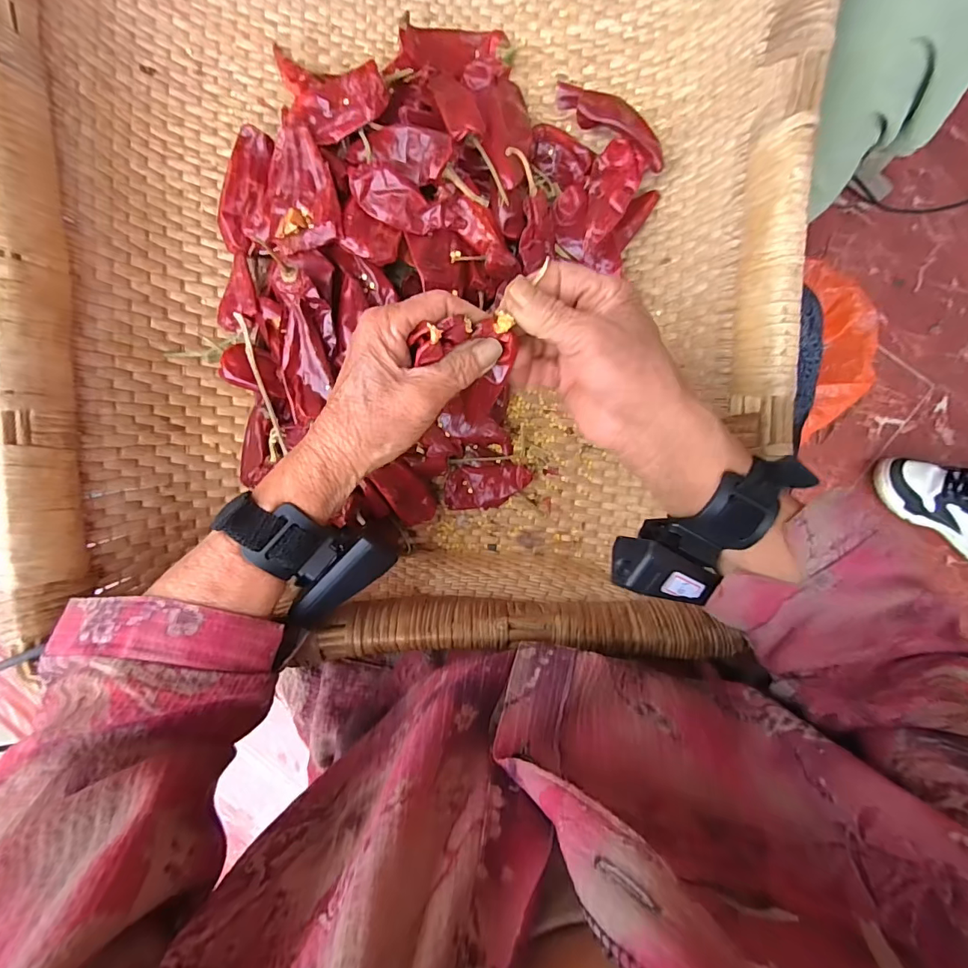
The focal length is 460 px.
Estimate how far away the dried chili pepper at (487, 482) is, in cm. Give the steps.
Endpoints: (443, 485), (531, 480)
True size ≈ 7.6 cm
Size in pixels = √((531 - 443)² + (485 - 480)²) = 88 px
Distance = focal length × true size / size in pixels = 460 × 7.6 / 88 = 39.7 cm
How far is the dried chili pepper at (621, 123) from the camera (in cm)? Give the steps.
Endpoints: (557, 87), (662, 151)
True size ≈ 9.4 cm
Size in pixels = √((662 - 557)² + (151 - 87)²) = 123 px
Distance = focal length × true size / size in pixels = 460 × 9.4 / 123 = 35.2 cm
